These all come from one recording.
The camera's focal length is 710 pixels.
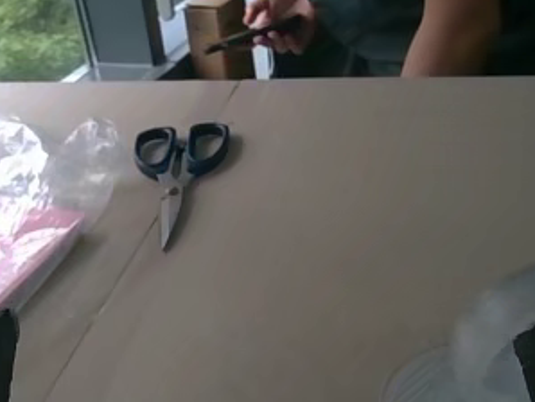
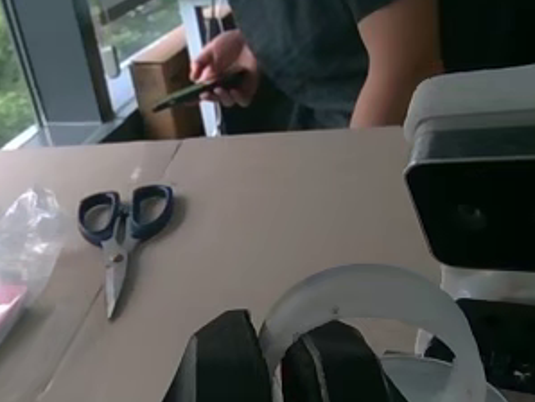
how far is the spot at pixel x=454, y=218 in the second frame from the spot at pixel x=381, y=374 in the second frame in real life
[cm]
About 9 cm
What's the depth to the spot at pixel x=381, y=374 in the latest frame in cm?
About 8 cm
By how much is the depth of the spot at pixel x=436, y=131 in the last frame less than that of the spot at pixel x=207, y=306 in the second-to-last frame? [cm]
25 cm
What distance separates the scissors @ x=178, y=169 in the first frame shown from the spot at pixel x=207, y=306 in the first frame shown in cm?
About 16 cm
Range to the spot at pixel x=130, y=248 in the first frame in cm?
About 46 cm
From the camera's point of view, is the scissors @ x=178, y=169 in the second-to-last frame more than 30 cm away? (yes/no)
Yes
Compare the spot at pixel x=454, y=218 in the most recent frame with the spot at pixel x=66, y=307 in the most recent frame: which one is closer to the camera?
The spot at pixel x=454, y=218 in the most recent frame
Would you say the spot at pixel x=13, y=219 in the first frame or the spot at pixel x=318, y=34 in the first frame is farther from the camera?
The spot at pixel x=318, y=34 in the first frame
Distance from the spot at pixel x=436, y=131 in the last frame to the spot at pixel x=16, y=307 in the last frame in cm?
About 36 cm
